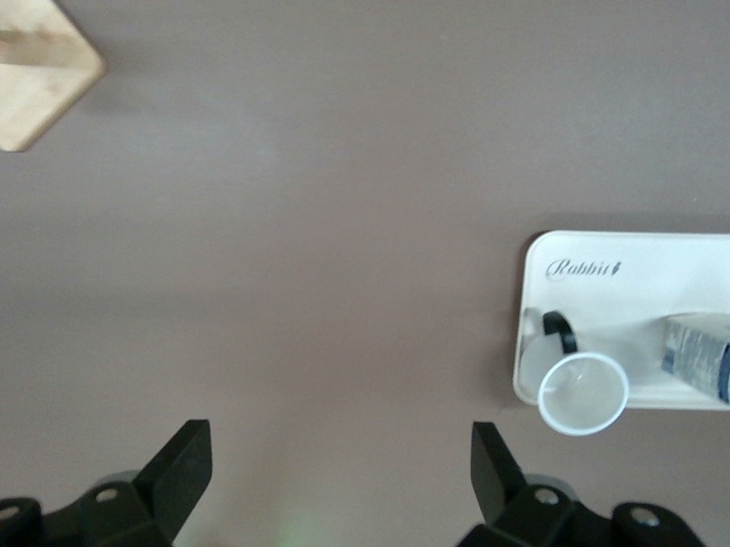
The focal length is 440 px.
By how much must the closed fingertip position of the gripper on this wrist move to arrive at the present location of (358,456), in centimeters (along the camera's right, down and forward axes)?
(-0.3, 17.9, 43.2)

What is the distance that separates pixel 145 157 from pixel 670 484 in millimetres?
794

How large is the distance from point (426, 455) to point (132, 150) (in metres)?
0.531

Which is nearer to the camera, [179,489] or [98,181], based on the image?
[179,489]

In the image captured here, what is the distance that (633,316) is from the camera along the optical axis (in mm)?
537

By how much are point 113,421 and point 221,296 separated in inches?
9.47

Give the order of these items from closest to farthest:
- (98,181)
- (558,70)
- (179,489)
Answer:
(179,489) < (558,70) < (98,181)

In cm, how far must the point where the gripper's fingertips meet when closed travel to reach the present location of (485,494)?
5.6

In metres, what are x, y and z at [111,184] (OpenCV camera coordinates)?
(-0.307, -0.113, 0.524)

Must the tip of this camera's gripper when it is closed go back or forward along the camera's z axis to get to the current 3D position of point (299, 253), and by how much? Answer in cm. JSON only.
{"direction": "forward", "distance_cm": 37.2}

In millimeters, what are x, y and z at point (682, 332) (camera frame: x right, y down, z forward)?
(362, 62, 504)

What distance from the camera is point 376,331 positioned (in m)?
0.555

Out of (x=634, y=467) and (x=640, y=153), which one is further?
(x=634, y=467)

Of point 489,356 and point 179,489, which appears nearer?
point 179,489

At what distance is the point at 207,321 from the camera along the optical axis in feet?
1.835

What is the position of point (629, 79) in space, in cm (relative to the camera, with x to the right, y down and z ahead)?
(28.6, -21.9, 48.1)

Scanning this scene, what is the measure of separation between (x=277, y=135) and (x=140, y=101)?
16.1 centimetres

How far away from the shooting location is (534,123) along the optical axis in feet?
1.622

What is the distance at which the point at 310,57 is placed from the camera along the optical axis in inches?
19.13

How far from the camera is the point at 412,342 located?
55.7cm

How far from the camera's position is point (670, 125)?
490mm

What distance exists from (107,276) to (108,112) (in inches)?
7.73

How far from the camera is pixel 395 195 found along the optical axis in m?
0.517

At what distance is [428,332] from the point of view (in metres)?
0.554

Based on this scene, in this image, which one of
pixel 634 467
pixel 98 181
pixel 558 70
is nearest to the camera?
pixel 558 70

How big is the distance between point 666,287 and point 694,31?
0.924ft

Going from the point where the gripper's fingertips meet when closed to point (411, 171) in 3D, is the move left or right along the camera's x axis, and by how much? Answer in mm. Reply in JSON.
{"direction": "right", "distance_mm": 59}
